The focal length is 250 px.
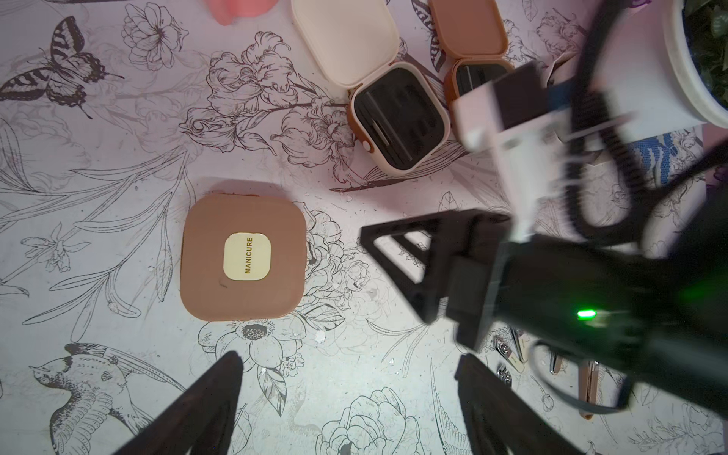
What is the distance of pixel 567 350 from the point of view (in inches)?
5.10

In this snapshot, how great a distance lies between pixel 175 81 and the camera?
0.259 m

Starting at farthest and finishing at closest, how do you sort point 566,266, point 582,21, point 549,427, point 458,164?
1. point 582,21
2. point 458,164
3. point 566,266
4. point 549,427

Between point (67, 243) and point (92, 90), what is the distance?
13.6 cm

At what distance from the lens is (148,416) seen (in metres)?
0.230

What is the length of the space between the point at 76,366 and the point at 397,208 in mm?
335

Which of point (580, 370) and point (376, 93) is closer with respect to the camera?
point (376, 93)

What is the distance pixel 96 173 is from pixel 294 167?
0.589ft

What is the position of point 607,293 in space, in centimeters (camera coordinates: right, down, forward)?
(12.2, 3.1, 12.1)

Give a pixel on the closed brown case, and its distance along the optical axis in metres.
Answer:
(242, 256), 0.238 metres

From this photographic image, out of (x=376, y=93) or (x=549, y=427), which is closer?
(x=549, y=427)

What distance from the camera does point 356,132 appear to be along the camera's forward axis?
295 millimetres

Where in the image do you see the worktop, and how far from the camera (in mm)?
(98, 157), 237 mm

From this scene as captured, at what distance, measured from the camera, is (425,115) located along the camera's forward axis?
1.036ft

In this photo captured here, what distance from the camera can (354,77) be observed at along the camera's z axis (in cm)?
28.9

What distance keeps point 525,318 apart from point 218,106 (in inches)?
12.32

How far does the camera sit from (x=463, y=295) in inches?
5.47

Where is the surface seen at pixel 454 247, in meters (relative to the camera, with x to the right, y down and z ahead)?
(0.058, 0.012, 0.146)

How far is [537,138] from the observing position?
0.464 ft
